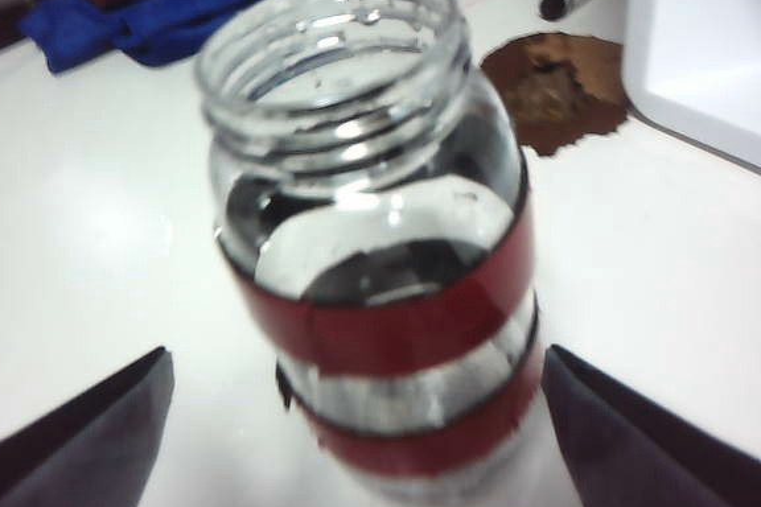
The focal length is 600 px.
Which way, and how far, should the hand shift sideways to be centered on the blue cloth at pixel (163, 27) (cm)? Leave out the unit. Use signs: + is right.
-11.7
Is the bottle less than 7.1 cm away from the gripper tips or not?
yes
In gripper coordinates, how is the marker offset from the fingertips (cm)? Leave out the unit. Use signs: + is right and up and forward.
[+12.1, +0.1, +28.7]
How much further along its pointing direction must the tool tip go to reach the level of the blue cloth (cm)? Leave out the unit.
32.9
